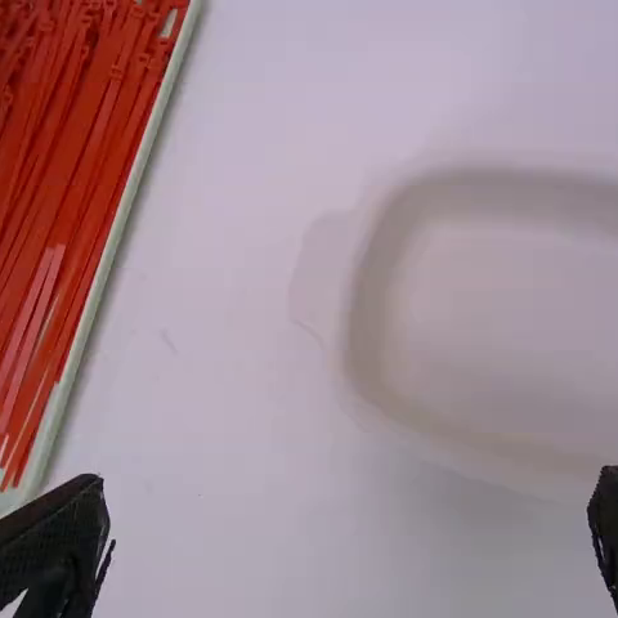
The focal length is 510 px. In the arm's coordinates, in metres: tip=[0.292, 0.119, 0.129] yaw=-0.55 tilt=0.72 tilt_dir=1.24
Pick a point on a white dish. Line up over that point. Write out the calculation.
White dish: at (541, 322)
Where the gripper would land: (418, 462)
Gap right in the image ≈ 0.066 m
Gap up in the image ≈ 0.067 m
Image right, in the arm's axes = (cos(yaw), sin(yaw)) = (cos(-0.55), sin(-0.55)) = (0.853, -0.523)
Image up, in the arm's axes = (-sin(yaw), cos(yaw)) = (0.523, 0.853)
Move = gap right * image right + gap up * image up = 0.066 * (0.853, -0.523) + 0.067 * (0.523, 0.853) = (0.091, 0.023) m
Goal = tip + move = (0.292, 0.119) + (0.091, 0.023) = (0.383, 0.142) m
Length of the move = sqrt(0.091^2 + 0.023^2) = 0.094 m
Lined up already (within 0.02 m)? 0.094 >= 0.02, so no
